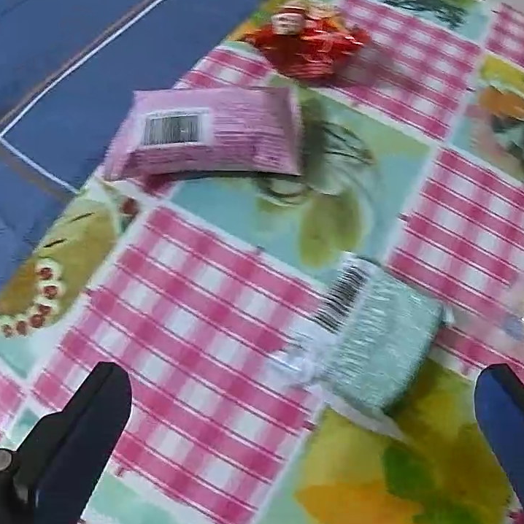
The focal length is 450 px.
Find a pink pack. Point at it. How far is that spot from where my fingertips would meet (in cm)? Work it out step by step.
Where the fingertips would meet: at (299, 360), depth ≈ 13.1 cm
Pink pack: at (178, 129), depth ≈ 22.0 cm
Ahead = object depth − fingertip depth = 22.0 − 13.1 = 8.9 cm
Right of the fingertips ≈ -6.2 cm
Down from the fingertips ≈ -9.3 cm
Distance = √(ahead² + right² + down²) = √(8.9² + (-6.2)² + (-9.3)²) = 14.3 cm
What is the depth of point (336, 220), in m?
0.24
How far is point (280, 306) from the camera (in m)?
0.22
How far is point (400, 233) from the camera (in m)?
0.24
